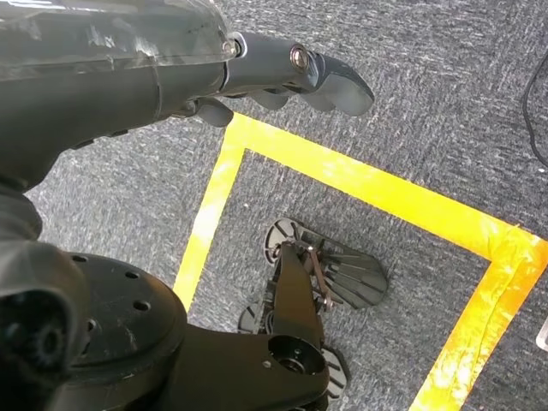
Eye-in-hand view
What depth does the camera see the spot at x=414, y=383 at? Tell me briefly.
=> 0.471 meters or so.
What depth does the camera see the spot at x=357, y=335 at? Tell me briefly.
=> 0.503 meters or so.
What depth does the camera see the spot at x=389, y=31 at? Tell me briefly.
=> 0.460 meters or so.
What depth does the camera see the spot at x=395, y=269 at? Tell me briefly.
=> 0.473 meters or so.
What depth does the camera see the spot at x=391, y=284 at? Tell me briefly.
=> 0.476 meters or so.
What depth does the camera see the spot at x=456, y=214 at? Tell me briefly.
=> 0.435 meters or so.
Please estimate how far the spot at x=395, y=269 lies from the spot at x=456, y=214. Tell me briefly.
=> 0.101 meters
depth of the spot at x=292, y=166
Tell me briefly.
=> Looks like 0.537 meters.
